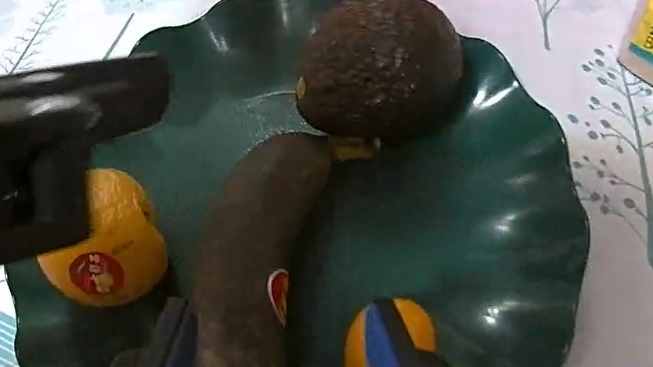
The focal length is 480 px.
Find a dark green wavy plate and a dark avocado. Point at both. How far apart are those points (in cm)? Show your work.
Dark green wavy plate: at (514, 196), depth: about 17.5 cm
Dark avocado: at (380, 67), depth: about 17.2 cm
Offset across the image: about 7.4 cm
Depth offset = 17.5 - 17.2 = 0.3 cm
Distance = sqrt(offset across the image^2 + depth offset^2) = sqrt(7.4^2 + 0.3^2) = 7.4 cm
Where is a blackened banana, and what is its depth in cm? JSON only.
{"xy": [247, 322], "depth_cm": 14.8}
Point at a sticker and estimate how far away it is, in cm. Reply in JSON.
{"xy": [97, 277], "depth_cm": 16.1}
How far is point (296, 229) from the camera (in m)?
0.171
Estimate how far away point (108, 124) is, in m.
0.105
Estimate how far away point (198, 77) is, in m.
0.238
